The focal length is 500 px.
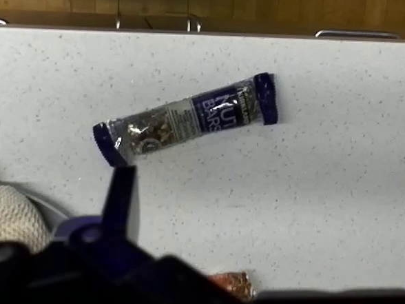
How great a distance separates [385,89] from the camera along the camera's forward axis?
0.470m

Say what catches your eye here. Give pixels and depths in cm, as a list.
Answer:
- nut bar [186, 119]: 43.2 cm

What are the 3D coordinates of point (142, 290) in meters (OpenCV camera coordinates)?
(-0.011, 0.024, 0.089)

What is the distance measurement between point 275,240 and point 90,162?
196 mm

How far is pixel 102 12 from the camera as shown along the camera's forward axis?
4.102 ft

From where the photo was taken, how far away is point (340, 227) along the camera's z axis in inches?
20.12

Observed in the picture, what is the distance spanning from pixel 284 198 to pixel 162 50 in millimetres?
185

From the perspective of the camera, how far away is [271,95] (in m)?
0.438

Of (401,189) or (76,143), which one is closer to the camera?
(76,143)

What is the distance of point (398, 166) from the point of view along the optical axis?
499 mm

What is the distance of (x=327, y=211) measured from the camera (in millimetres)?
503

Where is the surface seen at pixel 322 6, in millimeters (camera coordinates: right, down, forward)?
(316, -384, 1331)

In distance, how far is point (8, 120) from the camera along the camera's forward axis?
1.400 ft

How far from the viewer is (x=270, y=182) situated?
48.4 cm

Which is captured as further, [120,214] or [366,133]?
[366,133]

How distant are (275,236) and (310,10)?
0.968m

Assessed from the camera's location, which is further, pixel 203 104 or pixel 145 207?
pixel 145 207

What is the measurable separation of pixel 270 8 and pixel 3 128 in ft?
3.329
